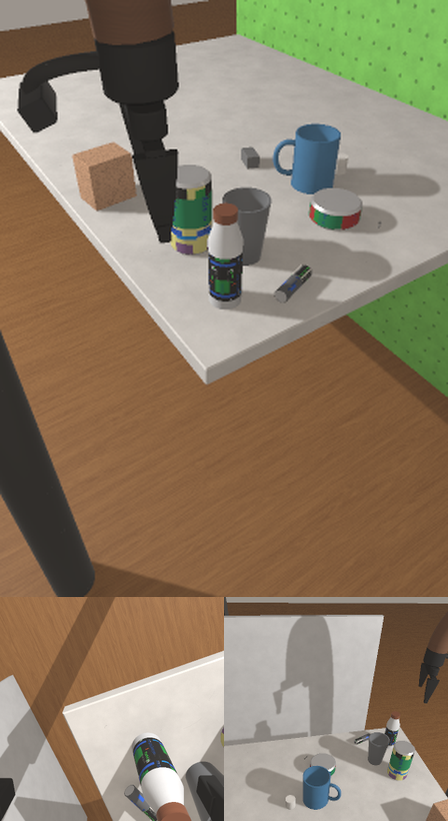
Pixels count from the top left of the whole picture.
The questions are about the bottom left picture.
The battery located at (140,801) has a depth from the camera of 0.358 metres.
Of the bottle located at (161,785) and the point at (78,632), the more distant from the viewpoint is the point at (78,632).
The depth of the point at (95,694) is 1.078 metres.
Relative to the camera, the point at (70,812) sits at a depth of 1.120 metres.
